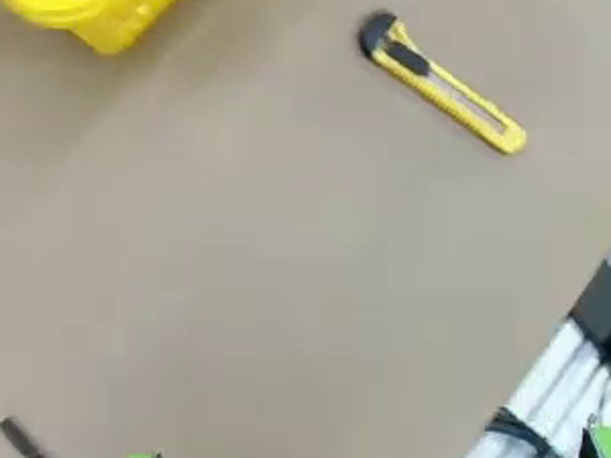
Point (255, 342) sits 19.4 in from the camera.
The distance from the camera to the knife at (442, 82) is 20.5 in.
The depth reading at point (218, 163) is 19.7 in.
